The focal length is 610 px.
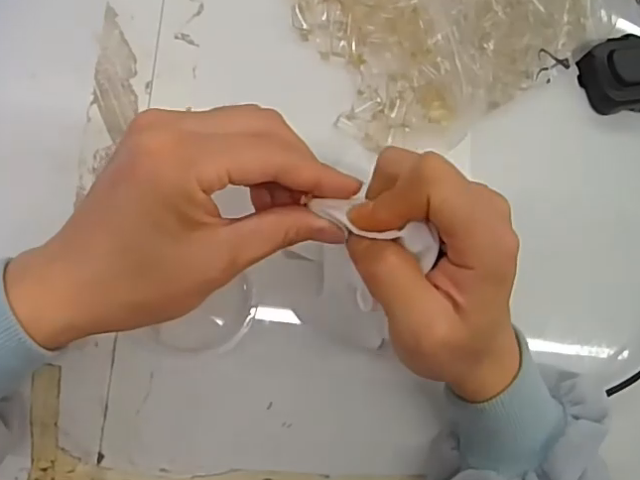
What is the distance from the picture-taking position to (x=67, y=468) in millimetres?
287

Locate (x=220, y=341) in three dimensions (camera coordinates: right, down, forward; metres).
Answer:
(-0.051, 0.053, 0.313)

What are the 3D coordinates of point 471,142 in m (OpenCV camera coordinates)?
(0.095, -0.058, 0.362)

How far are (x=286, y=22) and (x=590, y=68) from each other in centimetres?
21.7

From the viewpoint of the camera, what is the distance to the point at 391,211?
242mm

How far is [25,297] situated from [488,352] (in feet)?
0.650

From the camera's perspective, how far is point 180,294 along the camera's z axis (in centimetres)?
23.1

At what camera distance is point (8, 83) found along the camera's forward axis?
29.3 centimetres

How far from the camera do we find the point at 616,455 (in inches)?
14.72

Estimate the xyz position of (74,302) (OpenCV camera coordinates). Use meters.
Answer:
(-0.094, 0.024, 0.219)

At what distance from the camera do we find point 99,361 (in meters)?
0.295

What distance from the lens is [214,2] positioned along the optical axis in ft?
1.070

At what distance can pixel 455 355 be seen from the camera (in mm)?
250

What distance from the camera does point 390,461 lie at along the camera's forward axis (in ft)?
1.117
